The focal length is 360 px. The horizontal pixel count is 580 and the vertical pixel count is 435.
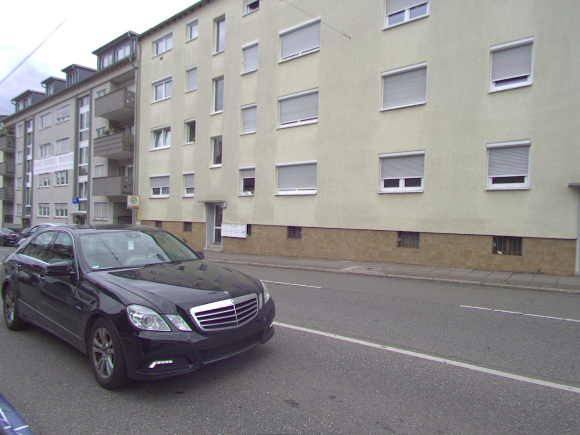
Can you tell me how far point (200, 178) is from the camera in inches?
765

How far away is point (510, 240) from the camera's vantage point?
35.9ft

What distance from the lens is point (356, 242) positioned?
1381 cm

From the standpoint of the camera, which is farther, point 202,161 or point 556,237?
point 202,161

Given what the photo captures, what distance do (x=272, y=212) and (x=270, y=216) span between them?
20 cm

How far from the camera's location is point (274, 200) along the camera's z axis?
53.1ft

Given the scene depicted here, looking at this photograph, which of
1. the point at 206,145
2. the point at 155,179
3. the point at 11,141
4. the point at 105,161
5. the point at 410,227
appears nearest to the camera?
the point at 410,227

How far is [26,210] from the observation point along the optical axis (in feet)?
121

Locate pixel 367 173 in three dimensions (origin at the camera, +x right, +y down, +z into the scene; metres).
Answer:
(2.87, -1.60, 13.51)

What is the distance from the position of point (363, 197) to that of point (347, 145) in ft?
6.78

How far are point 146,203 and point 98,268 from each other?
17.7m

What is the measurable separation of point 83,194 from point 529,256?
29835 millimetres

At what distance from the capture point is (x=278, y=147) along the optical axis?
16.1 metres

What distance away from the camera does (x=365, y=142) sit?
13.6 m

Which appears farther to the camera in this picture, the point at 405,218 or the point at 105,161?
the point at 105,161

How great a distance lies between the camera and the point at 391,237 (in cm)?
1301

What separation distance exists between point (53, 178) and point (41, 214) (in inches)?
169

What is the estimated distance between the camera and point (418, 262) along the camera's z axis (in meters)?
12.4

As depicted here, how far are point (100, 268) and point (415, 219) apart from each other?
32.3 feet

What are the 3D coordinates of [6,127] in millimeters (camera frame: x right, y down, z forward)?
(-32786, -10142, 40770)

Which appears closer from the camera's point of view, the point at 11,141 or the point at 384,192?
the point at 384,192

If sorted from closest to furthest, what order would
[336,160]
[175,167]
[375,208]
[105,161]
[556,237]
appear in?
[556,237] < [375,208] < [336,160] < [175,167] < [105,161]

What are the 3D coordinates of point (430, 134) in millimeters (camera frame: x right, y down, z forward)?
(4669, -2685, 12186)
